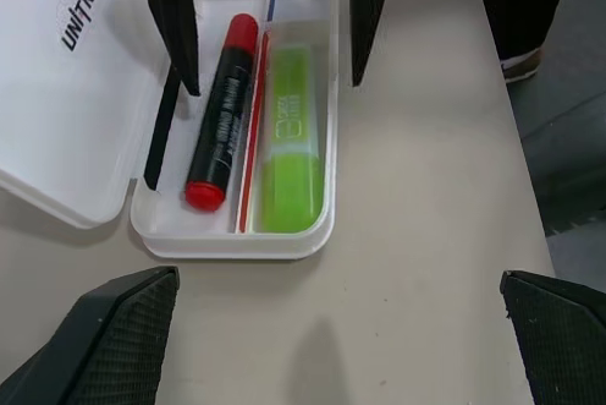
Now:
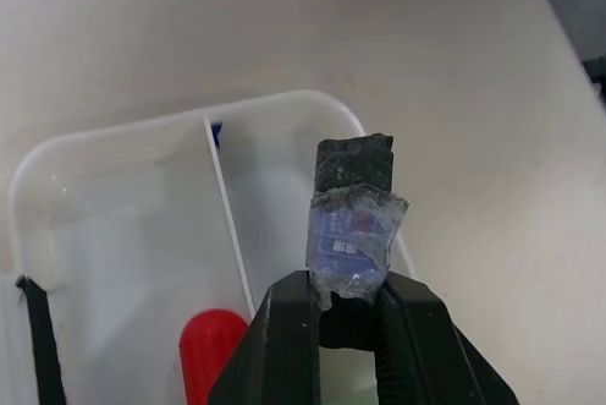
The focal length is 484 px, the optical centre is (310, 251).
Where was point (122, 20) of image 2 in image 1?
out of view
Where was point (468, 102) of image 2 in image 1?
out of view
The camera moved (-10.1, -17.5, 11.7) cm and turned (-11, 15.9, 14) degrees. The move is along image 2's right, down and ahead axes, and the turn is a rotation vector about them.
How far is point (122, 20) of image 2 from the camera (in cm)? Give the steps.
In image 1: out of view, so can't triangulate
Estimated depth ≈ 13.5 cm
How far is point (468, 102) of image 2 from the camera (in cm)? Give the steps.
In image 1: out of view, so can't triangulate
Estimated depth ≈ 13.4 cm
